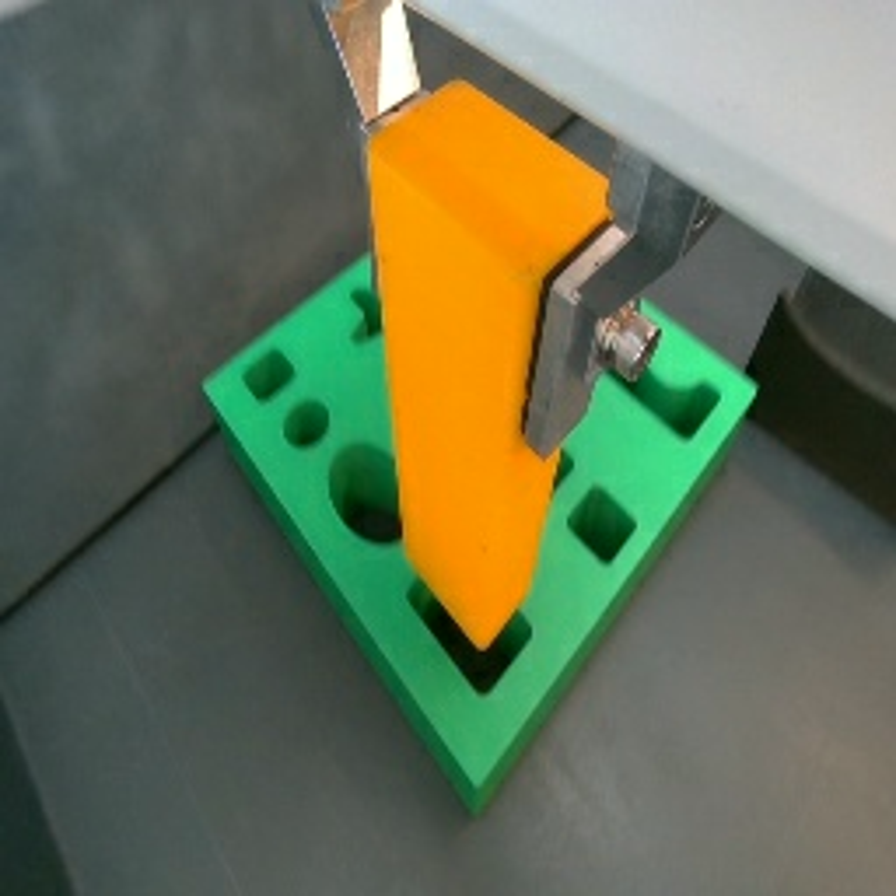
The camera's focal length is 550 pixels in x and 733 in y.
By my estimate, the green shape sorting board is 13 inches from the camera.
